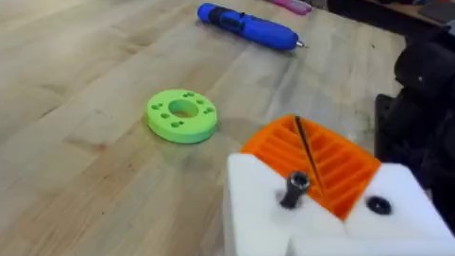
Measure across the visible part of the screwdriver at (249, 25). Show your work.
Physical size ≈ 4.5 cm
Endpoints: (245, 39), (253, 16)
Apparent size = √((253 − 245)² + (39 − 16)²) = 24 px
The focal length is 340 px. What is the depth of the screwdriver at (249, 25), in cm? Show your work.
Distance from the camera = focal length × physical size / apparent size = 340 × 4.5 / 24 = 63.8 cm
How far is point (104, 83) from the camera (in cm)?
46.4
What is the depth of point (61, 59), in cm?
49.1
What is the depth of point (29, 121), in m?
0.382
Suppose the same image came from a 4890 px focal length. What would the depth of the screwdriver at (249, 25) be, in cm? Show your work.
Distance from the camera = focal length × physical size / apparent size = 4890 × 4.5 / 24 = 916.9 cm
